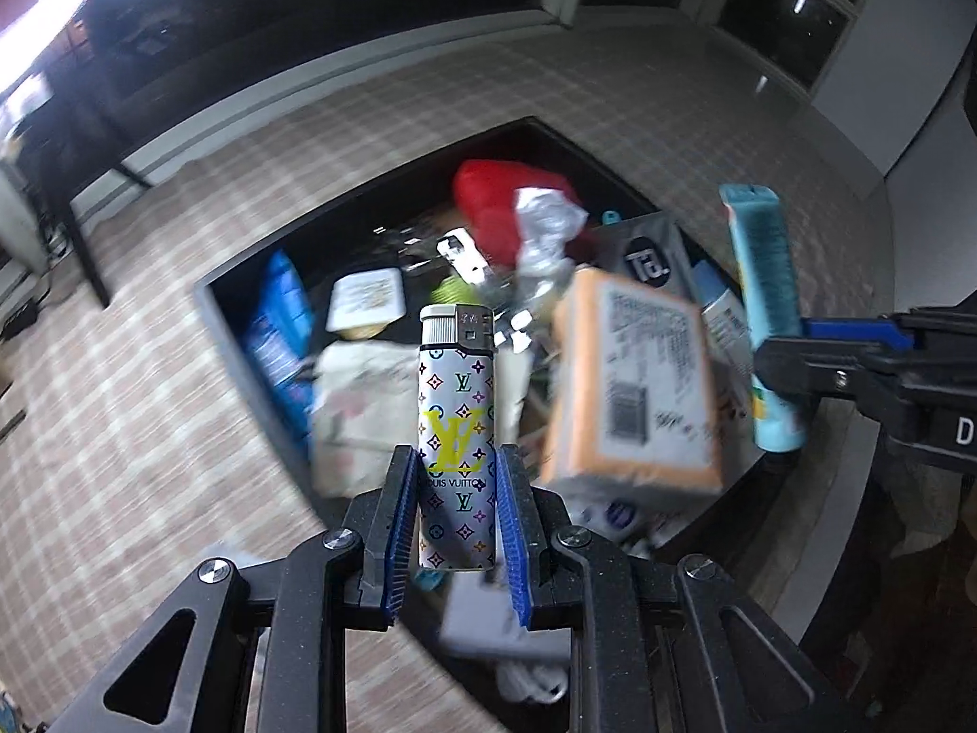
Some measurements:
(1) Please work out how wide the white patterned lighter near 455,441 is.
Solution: 0.021 meters
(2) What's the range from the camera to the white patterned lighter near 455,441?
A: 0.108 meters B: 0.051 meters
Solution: A
